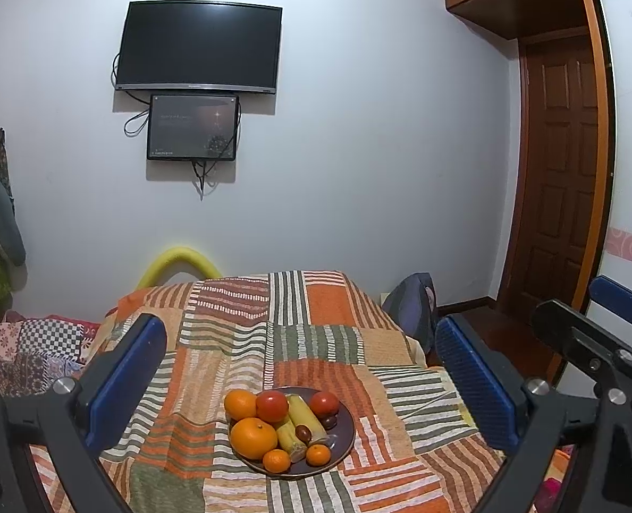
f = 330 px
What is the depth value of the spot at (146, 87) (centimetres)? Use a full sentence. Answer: As far as I can tell, the spot at (146, 87) is 111 centimetres from the camera.
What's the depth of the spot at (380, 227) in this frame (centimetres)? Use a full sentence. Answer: The z-distance from the camera to the spot at (380, 227) is 177 centimetres.
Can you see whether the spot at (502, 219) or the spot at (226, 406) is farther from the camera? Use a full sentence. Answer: Ranking the spot at (502, 219) and the spot at (226, 406) by depth, the farther comes out as the spot at (502, 219).
